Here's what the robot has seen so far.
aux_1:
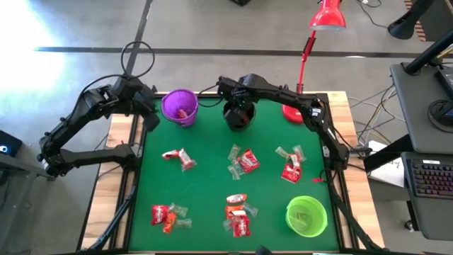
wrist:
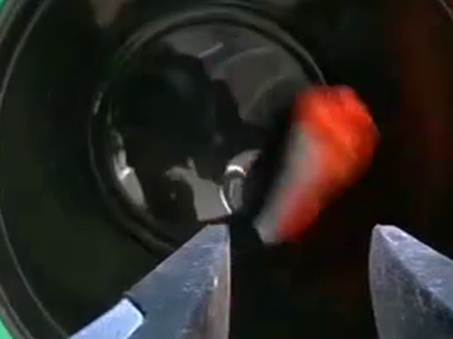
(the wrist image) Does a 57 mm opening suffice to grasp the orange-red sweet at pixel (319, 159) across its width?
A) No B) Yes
B
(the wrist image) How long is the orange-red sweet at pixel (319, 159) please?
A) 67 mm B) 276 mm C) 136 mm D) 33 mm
A
